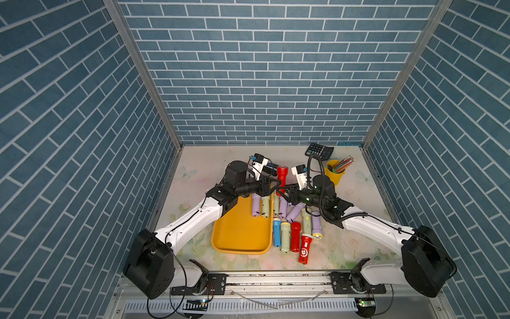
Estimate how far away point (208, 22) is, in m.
0.774
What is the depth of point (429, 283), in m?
0.415
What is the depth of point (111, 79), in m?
0.729
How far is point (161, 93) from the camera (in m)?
1.007
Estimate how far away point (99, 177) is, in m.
0.670
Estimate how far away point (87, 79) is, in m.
0.626
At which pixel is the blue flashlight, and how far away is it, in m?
(277, 222), 0.882 m
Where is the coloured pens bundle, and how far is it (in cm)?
(340, 167), 97.8 cm
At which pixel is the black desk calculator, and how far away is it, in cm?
(320, 152), 117.7 cm
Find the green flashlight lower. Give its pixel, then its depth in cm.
(285, 227), 86.5 cm
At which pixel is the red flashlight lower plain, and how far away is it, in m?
(295, 232), 0.863 m
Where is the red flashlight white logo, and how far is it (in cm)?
(306, 240), 83.2 cm
